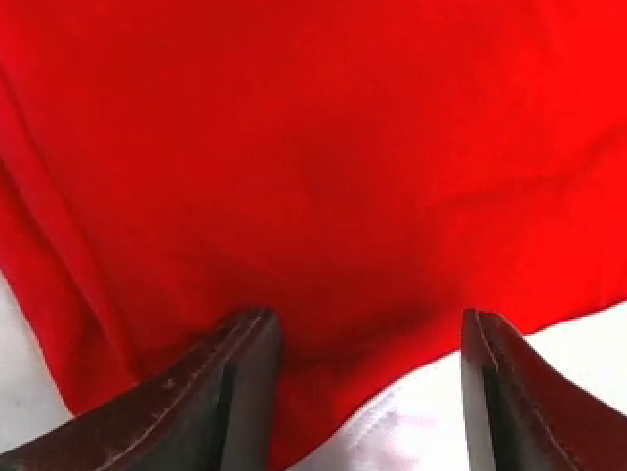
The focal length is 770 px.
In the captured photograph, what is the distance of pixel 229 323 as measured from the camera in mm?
139

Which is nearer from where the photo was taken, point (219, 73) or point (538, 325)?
point (219, 73)

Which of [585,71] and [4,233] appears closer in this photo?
[4,233]

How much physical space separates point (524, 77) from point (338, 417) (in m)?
0.084

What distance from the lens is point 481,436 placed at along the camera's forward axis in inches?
4.92

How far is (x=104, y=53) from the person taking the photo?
0.417ft

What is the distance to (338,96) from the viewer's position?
14.7 cm

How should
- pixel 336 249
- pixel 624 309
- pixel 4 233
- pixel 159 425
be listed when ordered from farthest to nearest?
pixel 624 309 > pixel 336 249 > pixel 4 233 > pixel 159 425

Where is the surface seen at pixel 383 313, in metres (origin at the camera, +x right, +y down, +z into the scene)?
(0.015, 0.017, 0.166)

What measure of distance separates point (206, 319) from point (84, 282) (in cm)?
2.5

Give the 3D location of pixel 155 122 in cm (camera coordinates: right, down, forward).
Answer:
(-2.7, -1.9, 13.4)

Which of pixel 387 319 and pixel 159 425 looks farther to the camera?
pixel 387 319

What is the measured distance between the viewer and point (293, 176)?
0.485 ft

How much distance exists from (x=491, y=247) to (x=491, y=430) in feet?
0.222

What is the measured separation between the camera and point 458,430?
19.3cm

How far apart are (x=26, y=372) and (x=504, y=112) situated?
0.108 meters

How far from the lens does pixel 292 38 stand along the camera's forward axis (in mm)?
140

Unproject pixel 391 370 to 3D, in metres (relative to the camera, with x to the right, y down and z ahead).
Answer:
(0.017, 0.030, 0.168)

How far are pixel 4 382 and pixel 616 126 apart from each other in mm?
145

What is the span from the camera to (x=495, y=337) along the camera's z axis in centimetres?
12.2

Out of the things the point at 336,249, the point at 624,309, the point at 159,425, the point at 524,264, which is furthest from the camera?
the point at 624,309

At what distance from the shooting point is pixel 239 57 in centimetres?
13.7

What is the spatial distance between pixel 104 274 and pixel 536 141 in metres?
0.099
